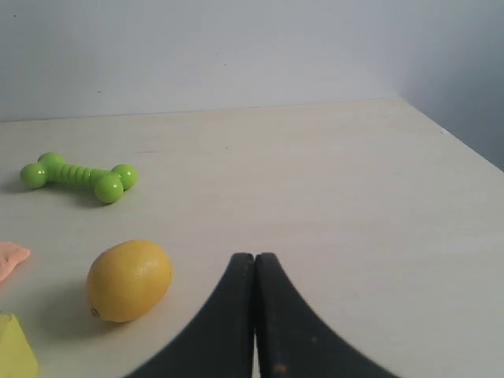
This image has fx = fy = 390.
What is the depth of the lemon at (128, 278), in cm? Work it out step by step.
True span ≈ 5.6 cm
Edge pixels: (117, 245), (140, 315)
Span in the image = √((140 - 117)² + (315 - 245)²) = 74 px
Depth = focal length × true span / span in the image = 390 × 5.6 / 74 = 29.5 cm
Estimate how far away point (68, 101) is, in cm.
63.9
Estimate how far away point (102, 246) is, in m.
0.388
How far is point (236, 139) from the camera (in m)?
0.589
